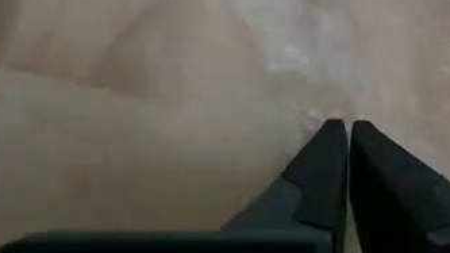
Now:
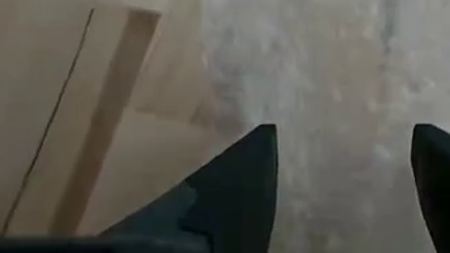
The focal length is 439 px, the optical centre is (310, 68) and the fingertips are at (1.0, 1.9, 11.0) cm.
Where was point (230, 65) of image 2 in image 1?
[133, 12]
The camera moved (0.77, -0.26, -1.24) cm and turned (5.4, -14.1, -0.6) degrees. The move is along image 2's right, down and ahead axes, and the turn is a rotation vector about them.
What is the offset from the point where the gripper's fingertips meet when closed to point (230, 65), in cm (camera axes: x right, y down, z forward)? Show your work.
In image 1: (133, 12)
Lens distortion: small
Without the rotation = (133, 12) rotated by (-5.4, 14.1, 0.6) degrees = (251, 55)
Shift in x = 251 - 230 = 21 px
Pixels from centre = 251 - 310 = -59 px
Depth = (focal length × move right - pixels from centre × move ahead) / shift = (439 × 0.77 - (-59) × (-1.24)) / 21 = (338.03 - 73.16) / 21 = 264.87 / 21 = 12.6 cm
Right of the camera = (x - centre x) × depth / focal length = (230 - 310) × 12.6 / 439 = -2.3 cm
Down from the camera = (y - centre y) × depth / focal length = (65 - 68) × 12.6 / 439 = -0.1 cm
From the fingertips = (right, down, depth) - fingertips = (-2.3, -0.1, 12.6) - (1.0, 1.9, 11.0) = (-3.3, -2.0, 1.6) cm
Would closing now pinch that exact spot? no
